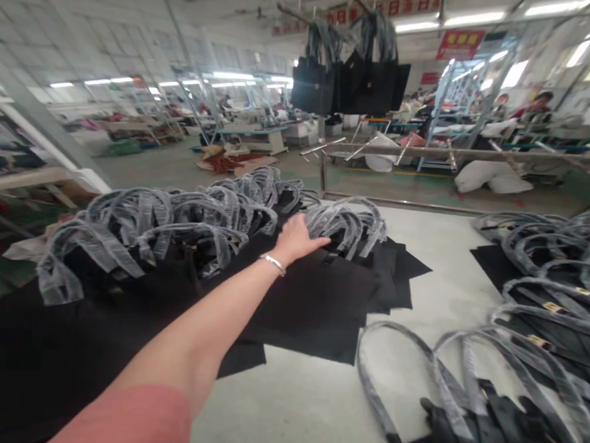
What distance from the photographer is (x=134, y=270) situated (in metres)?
0.538

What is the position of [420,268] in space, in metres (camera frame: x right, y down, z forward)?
(0.413, 0.207, 0.636)

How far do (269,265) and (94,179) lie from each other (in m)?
0.650

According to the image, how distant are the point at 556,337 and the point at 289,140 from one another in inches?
226.60

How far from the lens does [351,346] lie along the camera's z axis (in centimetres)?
47.1

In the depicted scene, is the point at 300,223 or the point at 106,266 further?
the point at 106,266

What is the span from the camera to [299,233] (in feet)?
1.382

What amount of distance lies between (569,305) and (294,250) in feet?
2.198

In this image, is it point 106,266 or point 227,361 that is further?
point 106,266

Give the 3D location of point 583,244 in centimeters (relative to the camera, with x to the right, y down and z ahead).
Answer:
(79.7, 8.4, 47.9)

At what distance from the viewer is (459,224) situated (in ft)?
2.693

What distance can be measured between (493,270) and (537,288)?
0.149 meters

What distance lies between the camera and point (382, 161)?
11.228 ft

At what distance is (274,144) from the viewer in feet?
15.623

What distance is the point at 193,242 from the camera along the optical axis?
25.94 inches

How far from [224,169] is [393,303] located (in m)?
4.160

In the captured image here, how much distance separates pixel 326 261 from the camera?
55.0cm

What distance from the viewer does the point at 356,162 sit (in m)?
3.917

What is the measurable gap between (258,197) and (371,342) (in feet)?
2.362

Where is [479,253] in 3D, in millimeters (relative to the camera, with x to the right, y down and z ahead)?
(666, 151, 672)
